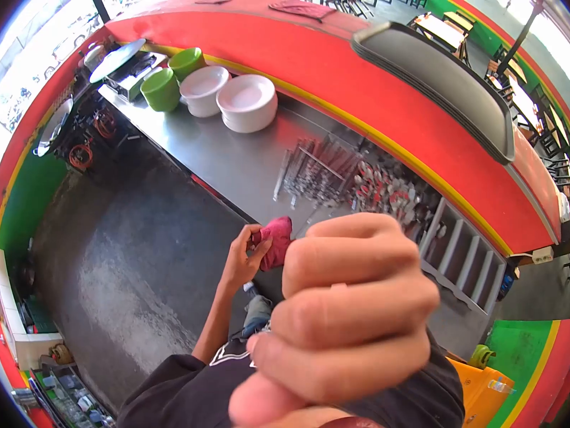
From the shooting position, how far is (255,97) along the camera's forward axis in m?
0.76

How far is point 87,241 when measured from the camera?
5.043ft

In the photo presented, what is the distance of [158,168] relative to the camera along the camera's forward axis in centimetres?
172.6

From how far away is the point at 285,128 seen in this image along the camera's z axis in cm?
88.9

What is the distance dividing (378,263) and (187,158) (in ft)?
3.33

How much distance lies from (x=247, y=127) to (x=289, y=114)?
253 mm

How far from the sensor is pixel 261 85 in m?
0.77

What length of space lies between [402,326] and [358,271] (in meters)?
0.03

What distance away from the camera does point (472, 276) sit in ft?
1.90

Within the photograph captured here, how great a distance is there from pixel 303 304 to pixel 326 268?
16mm

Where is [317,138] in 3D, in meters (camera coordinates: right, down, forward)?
(0.129, -0.298, 0.823)

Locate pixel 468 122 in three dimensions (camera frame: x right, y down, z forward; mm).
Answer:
(426, -214, 339)

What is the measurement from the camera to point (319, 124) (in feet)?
2.85

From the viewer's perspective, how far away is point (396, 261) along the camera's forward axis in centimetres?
7.3

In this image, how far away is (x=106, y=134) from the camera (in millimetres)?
1456

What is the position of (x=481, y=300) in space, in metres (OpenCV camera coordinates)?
(0.787, 0.350, 0.553)
